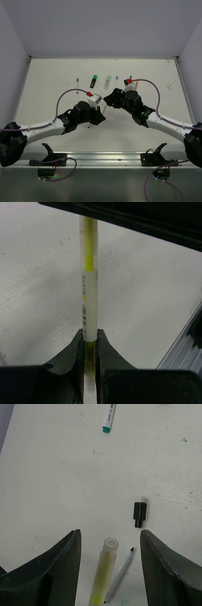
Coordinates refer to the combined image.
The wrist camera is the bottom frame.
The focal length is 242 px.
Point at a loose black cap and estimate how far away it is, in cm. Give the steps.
Position in the image: (139, 514)
Opposite edges: (138, 528), (141, 496)
Span in pixels = √((141 − 138)² + (528 − 496)²) = 32 px
Real span ≈ 4.3 cm
Distance from the camera = focal length × real span ÷ span in pixels = 242 × 4.3 ÷ 32 = 32.5 cm
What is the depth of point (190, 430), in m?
0.302
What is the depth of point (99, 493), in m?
0.381
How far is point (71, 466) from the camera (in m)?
0.439
